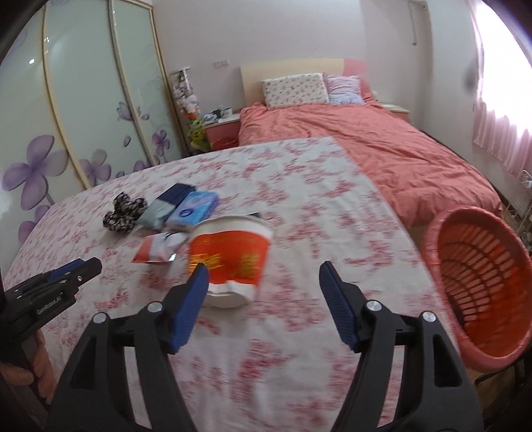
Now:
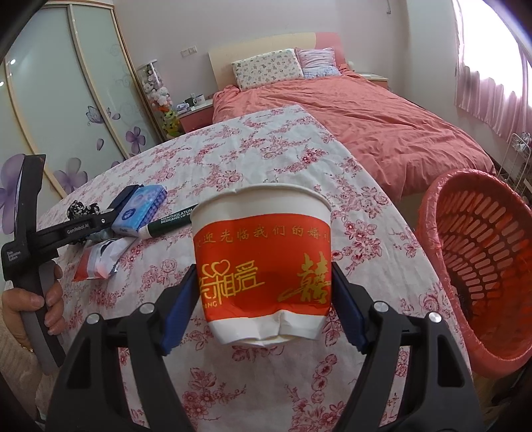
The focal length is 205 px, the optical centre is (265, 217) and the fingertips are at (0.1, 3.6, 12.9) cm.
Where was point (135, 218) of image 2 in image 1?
[194, 217]
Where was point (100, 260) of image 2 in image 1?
[164, 247]
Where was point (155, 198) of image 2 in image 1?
[211, 203]
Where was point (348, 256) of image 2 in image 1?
[370, 263]
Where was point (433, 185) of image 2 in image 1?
[437, 217]
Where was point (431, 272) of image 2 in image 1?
[429, 279]
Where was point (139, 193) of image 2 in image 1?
[194, 196]
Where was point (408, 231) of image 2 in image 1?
[414, 249]
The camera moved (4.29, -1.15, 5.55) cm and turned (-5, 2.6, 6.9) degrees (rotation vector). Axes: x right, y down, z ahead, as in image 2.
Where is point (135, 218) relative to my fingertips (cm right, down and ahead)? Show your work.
Match in image 1: (194, 217)
Lens distortion: too large to triangulate
Depth ≈ 20.2 cm
Right of the camera ≈ -14.9 cm
Down from the camera ≈ 0.2 cm
Offset = (right, down, depth) - fingertips = (-14.9, 0.2, 20.2) - (0.1, 3.6, 12.9) = (-15.0, -3.4, 7.3) cm
Is that point where the fingertips would close? no
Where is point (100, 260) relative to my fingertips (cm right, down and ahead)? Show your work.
Match in image 1: (164, 247)
Lens distortion: too large to triangulate
Depth ≈ 15.0 cm
Right of the camera ≈ -16.2 cm
Down from the camera ≈ 4.2 cm
Offset = (right, down, depth) - fingertips = (-16.2, 4.2, 15.0) - (0.1, 3.6, 12.9) = (-16.3, 0.6, 2.1) cm
Is that point where the fingertips would close? no
